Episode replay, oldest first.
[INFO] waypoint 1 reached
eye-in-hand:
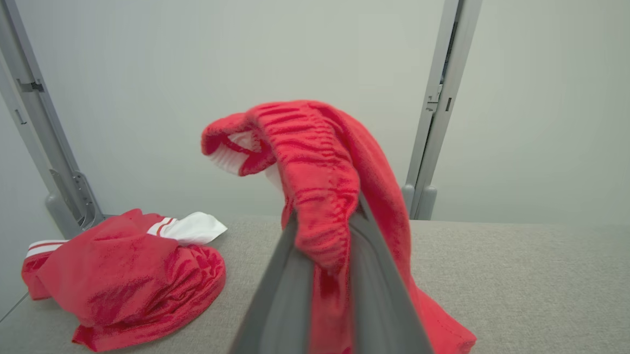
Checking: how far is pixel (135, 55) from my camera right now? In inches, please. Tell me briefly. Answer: 24.3 inches or so.
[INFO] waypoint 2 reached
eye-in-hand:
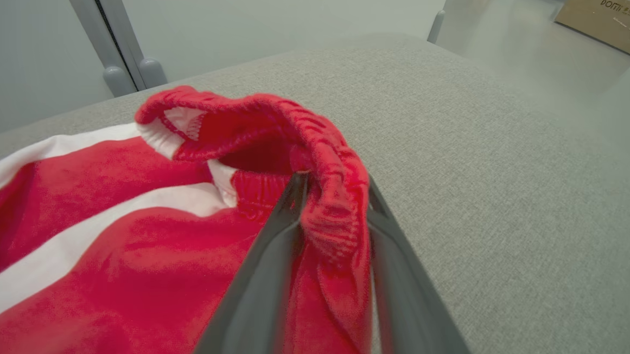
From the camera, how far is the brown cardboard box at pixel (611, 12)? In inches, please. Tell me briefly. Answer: Its depth is about 59.7 inches.
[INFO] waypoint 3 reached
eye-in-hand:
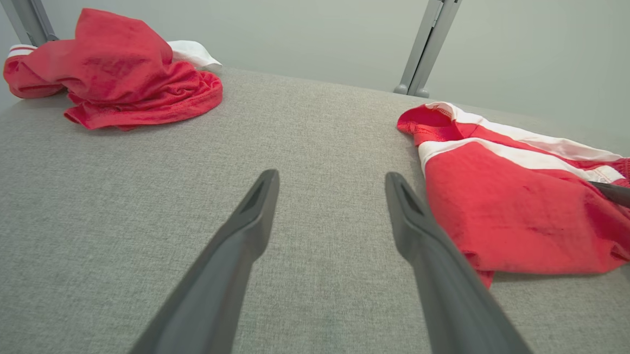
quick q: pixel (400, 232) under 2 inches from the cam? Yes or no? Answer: no
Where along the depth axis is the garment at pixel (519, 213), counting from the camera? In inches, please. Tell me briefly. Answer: Maybe 7.2 inches.
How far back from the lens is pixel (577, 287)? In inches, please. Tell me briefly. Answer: 7.8 inches or so.
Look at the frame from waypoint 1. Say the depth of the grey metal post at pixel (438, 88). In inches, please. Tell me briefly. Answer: The depth is 24.6 inches.
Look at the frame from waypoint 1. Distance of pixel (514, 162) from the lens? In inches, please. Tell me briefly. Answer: About 27.9 inches from the camera.
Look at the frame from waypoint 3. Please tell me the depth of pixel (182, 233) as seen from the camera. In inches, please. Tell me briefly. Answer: About 7.5 inches from the camera.
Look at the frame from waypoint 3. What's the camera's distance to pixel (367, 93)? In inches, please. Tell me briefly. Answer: I'd say 15.7 inches.
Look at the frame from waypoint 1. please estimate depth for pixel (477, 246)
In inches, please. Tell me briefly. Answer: I'd estimate 15.4 inches.
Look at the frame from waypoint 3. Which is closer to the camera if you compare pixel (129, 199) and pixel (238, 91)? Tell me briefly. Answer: pixel (129, 199)
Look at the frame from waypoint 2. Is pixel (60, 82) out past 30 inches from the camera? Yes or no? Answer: no
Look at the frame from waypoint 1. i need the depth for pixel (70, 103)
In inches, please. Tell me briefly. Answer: Roughly 27.2 inches from the viewpoint.
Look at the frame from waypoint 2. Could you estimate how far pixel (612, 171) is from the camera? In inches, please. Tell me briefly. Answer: That's 10.4 inches.
